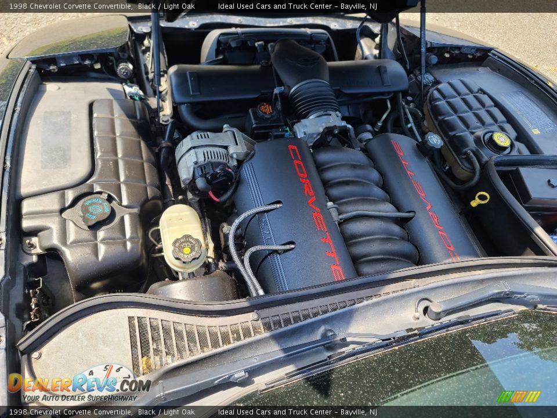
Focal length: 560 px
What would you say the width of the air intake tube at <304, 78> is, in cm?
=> Just about 13.4 centimetres.
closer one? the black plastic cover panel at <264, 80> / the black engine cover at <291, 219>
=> The black engine cover, it seems.
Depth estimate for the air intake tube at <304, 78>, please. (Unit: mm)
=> Around 1555 millimetres.
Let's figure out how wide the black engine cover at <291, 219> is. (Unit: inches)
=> It's about 8.0 inches across.
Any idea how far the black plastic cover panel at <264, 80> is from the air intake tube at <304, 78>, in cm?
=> Best guess: 12.1 centimetres.
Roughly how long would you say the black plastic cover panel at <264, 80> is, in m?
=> 0.673 metres, roughly.
